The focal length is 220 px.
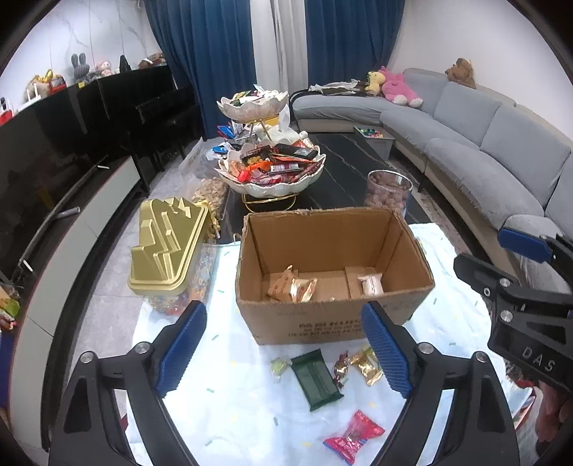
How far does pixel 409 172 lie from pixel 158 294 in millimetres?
1736

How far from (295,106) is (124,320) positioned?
1.956 m

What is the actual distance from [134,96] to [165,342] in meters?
2.212

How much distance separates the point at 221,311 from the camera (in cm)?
37.3

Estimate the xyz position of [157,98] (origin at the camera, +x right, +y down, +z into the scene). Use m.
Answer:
(-1.030, -1.176, 1.283)

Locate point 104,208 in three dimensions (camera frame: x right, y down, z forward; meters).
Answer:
(-1.095, -0.214, 1.004)

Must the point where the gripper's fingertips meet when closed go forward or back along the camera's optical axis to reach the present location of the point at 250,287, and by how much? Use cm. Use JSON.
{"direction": "forward", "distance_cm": 16.3}

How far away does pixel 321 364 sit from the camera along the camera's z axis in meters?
0.291

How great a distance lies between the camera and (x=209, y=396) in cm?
26.6

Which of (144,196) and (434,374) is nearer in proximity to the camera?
(434,374)

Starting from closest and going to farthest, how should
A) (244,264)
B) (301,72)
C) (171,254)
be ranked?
(244,264) < (171,254) < (301,72)

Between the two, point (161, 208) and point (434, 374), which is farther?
point (161, 208)

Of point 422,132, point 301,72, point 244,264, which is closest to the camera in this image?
point 244,264

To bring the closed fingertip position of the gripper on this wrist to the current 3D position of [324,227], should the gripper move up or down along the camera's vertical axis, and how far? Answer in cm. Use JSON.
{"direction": "up", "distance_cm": 5.9}

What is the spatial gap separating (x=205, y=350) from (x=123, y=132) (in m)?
1.660

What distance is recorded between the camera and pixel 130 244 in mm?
1143

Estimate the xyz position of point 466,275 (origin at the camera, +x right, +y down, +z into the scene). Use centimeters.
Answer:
(11.7, 2.0, 10.5)

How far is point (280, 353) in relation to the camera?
1.030 feet

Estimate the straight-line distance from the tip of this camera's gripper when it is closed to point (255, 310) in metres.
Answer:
0.109

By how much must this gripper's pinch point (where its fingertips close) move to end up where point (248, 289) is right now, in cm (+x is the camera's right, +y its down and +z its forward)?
(-4.6, 2.5, 14.5)

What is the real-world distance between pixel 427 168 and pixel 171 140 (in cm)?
201.9

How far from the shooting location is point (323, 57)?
177.5 cm

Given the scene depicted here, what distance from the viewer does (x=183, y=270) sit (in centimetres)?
31.8

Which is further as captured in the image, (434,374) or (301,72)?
(301,72)

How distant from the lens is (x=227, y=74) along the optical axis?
1.795 m

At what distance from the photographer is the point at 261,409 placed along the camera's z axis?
0.828ft

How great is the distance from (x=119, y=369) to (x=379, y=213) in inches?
13.52
